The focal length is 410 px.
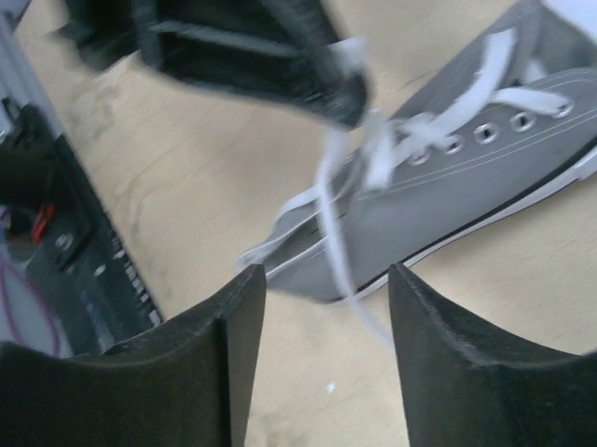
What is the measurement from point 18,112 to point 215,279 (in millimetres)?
358

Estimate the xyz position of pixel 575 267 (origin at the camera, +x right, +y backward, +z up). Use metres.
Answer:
(0.143, -0.196, -0.023)

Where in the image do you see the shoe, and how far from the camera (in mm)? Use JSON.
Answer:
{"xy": [487, 176], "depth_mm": 184}

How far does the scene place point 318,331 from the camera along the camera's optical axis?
272 mm

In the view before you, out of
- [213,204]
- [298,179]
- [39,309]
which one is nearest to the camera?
[298,179]

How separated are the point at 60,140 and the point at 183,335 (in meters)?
0.451

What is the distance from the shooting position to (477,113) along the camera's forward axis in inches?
7.08

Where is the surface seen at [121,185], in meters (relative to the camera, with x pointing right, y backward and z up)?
(-0.166, -0.397, 0.036)

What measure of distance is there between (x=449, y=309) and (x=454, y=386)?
0.104ft

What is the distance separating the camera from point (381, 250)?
0.204 meters

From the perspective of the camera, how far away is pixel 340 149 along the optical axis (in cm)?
17.7

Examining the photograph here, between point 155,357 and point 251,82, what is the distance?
119 mm

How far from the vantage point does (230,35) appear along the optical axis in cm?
14.3

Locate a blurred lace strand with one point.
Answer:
(339, 251)

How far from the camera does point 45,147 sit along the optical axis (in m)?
0.452

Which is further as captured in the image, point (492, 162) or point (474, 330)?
point (492, 162)

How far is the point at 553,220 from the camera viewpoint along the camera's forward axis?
203mm

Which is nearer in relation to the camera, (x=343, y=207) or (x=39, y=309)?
(x=343, y=207)

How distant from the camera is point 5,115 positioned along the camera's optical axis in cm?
51.4
